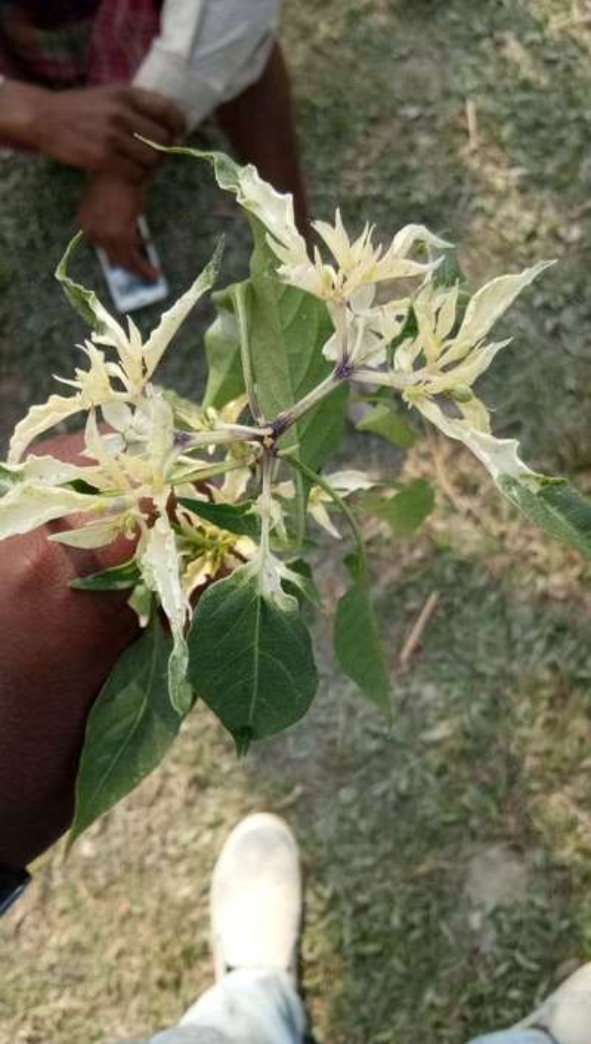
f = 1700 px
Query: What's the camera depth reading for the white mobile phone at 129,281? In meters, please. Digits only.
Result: 1.98
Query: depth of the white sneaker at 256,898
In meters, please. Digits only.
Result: 1.83
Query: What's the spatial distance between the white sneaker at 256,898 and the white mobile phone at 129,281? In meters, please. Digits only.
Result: 0.72
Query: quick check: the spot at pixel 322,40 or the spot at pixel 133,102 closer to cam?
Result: spot at pixel 133,102
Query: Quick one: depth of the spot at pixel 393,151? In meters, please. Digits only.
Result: 2.02
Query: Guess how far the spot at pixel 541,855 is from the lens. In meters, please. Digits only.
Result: 1.81
